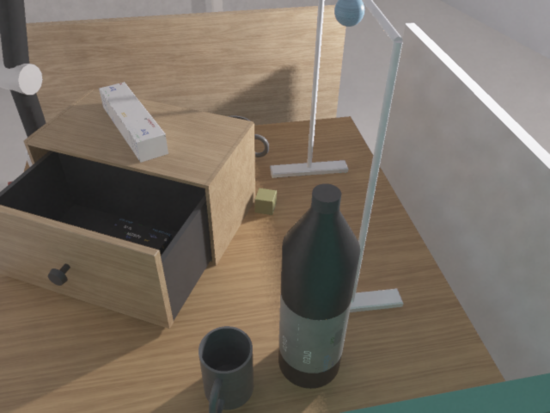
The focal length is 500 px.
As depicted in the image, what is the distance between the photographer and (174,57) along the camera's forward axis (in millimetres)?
1177

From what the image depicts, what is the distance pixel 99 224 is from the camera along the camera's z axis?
2.996 ft

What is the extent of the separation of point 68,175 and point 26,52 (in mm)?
235

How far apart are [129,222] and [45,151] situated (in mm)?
185

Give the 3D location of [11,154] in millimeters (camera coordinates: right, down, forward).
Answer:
(-1333, -263, 2556)

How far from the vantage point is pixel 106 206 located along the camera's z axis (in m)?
0.923

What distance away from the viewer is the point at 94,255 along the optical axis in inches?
27.29

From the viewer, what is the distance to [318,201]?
0.509m

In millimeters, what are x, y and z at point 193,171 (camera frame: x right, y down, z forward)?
(-123, -53, 765)

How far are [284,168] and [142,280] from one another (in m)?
0.442

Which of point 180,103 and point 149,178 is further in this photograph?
point 180,103

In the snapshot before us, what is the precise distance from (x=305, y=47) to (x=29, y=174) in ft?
2.314

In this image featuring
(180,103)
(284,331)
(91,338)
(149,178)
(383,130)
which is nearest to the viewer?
(383,130)

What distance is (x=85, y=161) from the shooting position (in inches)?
34.03

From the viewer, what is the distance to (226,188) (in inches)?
32.01

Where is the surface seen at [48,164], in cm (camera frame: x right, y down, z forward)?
(-38.6, -7.1, 86.0)

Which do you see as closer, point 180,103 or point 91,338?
point 91,338

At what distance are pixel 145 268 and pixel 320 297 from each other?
0.249 metres

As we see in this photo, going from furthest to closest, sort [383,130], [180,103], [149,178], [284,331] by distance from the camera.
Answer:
1. [180,103]
2. [149,178]
3. [284,331]
4. [383,130]

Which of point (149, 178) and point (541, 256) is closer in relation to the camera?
point (541, 256)

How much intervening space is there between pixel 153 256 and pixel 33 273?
260 mm

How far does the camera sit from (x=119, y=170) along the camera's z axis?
0.850 meters

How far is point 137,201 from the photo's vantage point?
885 millimetres
